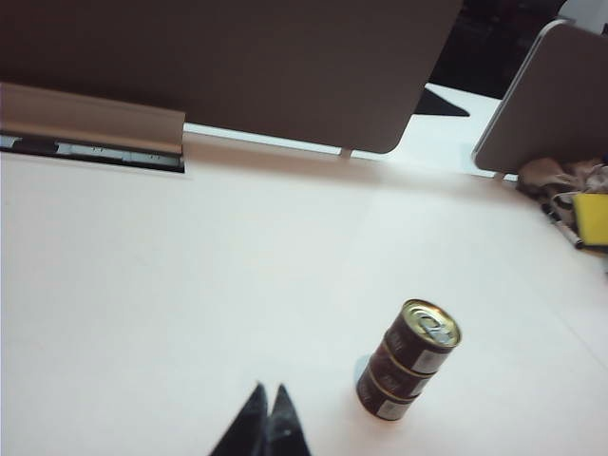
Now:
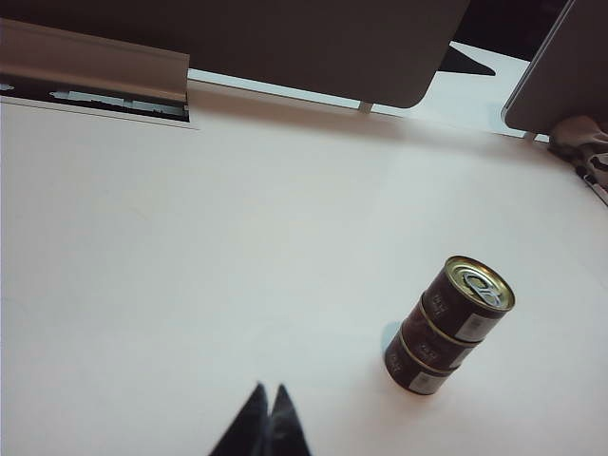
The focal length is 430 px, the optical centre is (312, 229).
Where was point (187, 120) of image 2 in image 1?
[182, 170]
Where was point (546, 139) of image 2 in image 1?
[515, 178]
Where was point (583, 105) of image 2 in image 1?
[546, 148]
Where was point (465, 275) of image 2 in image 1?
[419, 316]
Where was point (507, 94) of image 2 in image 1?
[477, 138]
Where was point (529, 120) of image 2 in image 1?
[498, 161]
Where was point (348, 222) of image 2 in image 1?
[327, 263]
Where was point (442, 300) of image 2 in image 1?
[400, 338]
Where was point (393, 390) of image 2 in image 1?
[363, 417]
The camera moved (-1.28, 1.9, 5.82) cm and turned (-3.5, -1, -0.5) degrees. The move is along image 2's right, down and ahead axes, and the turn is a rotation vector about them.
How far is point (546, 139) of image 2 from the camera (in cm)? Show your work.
Match in image 1: (515, 178)
Lens distortion: small
Without the rotation = (515, 178) rotated by (3.5, 1, 0.5) degrees = (527, 152)
Parallax in x = 527 - 546 = -19 px
Pixels from centre = 527 - 312 = 215 px
Depth = (focal length * move right - pixels from centre * move ahead) / parallax = (430 * (-1.28) - 215 * 5.82) / (-19) = (-550.4 - 1251.3) / (-19) = -1801.7 / (-19) = 94.8 cm
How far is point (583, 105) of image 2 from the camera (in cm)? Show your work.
Match in image 1: (546, 148)
Lens distortion: small
Without the rotation = (546, 148) rotated by (3.5, 1, 0.5) degrees = (560, 122)
Parallax in x = 560 - 583 = -23 px
Pixels from centre = 560 - 312 = 248 px
Depth = (focal length * move right - pixels from centre * move ahead) / parallax = (430 * (-1.28) - 248 * 5.82) / (-23) = (-550.4 - 1443.36) / (-23) = -1993.76 / (-23) = 86.7 cm
